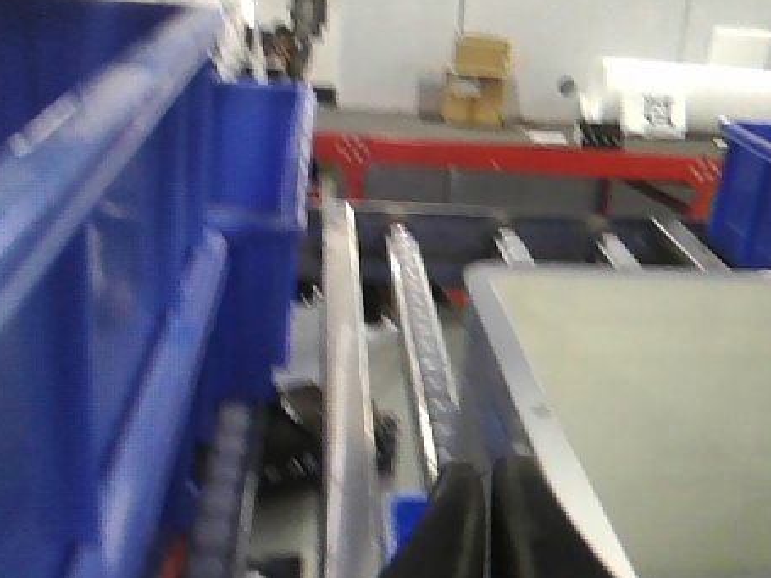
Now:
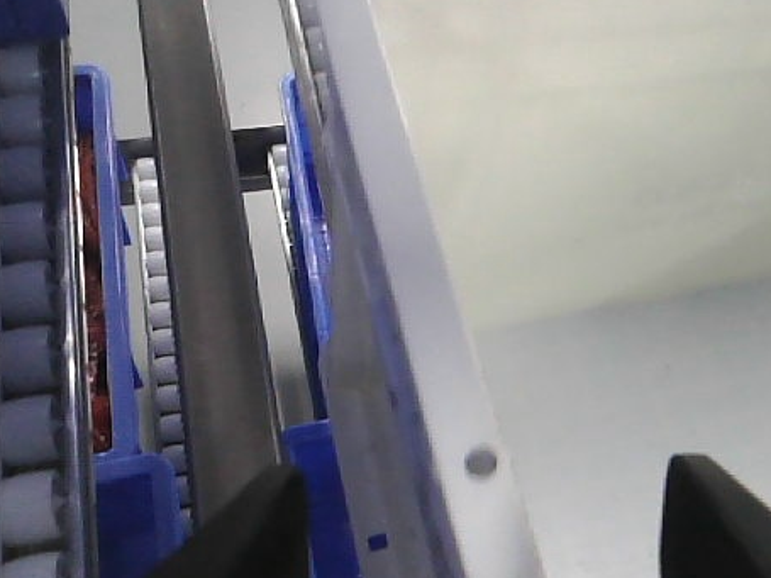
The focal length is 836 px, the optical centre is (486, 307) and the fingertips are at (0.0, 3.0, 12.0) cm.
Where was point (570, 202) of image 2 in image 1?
[611, 443]
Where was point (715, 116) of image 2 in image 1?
[699, 387]
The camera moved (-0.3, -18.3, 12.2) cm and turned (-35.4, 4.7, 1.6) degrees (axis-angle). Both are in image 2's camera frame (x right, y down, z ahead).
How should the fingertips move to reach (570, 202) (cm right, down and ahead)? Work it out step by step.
Same point in image 1: (611, 443)
Lens distortion: small
Corrected for the turn = (611, 443) rotated by (35.4, -4.7, -1.6) degrees = (544, -106)
Parallax in y = -106 - 202 = -308 px
Pixels from centre = -106 - 307 = -413 px
Depth = (focal length * move down - pixels from centre * move ahead) / parallax = (836 * (-18.3) - (-413) * 12.2) / (-308) = (-15298.8 - (-5038.6)) / (-308) = -10260.2 / (-308) = 33.3 cm
Right of the camera = (x - centre x) * depth / focal length = (570 - 486) * 33.3 / 836 = 3.3 cm
Down from the camera = (y - centre y) * depth / focal length = (202 - 307) * 33.3 / 836 = -4.2 cm
From the fingertips = (right, down, depth) - fingertips = (3.3, -4.2, 33.3) - (0.0, 3.0, 12.0) = (3.3, -7.2, 21.3) cm
Is that point where the fingertips would close? no
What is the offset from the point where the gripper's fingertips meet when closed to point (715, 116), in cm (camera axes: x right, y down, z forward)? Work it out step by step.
Same point in image 1: (699, 387)
Lens distortion: small
Corrected for the turn = (699, 387) rotated by (35.4, -4.7, -1.6) degrees = (646, -177)
Parallax in y = -177 - 116 = -293 px
Pixels from centre = -177 - 307 = -484 px
Depth = (focal length * move down - pixels from centre * move ahead) / parallax = (836 * (-18.3) - (-484) * 12.2) / (-293) = (-15298.8 - (-5904.8)) / (-293) = -9394 / (-293) = 32.1 cm
Right of the camera = (x - centre x) * depth / focal length = (715 - 486) * 32.1 / 836 = 8.8 cm
Down from the camera = (y - centre y) * depth / focal length = (116 - 307) * 32.1 / 836 = -7.3 cm
From the fingertips = (right, down, depth) - fingertips = (8.8, -7.3, 32.1) - (0.0, 3.0, 12.0) = (8.8, -10.3, 20.1) cm
Is that point where the fingertips would close? no
